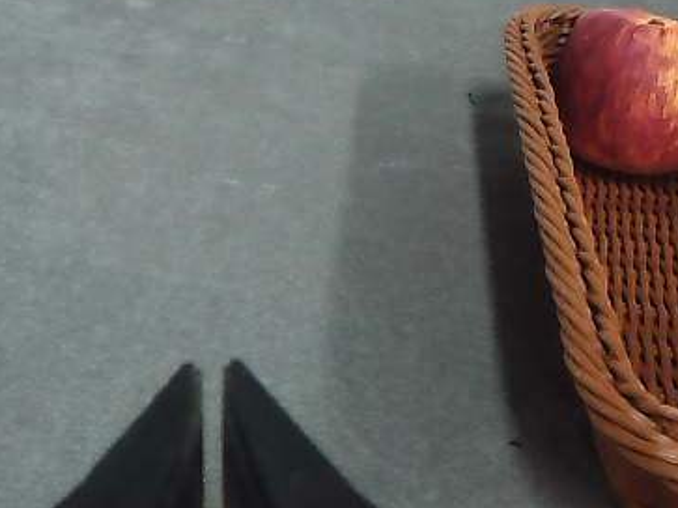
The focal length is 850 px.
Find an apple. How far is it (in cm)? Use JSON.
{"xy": [641, 75], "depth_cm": 35.3}
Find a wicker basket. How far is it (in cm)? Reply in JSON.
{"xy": [671, 284], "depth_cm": 32.4}
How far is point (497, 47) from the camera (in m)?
0.530
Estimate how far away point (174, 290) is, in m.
0.313
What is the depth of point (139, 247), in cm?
33.2
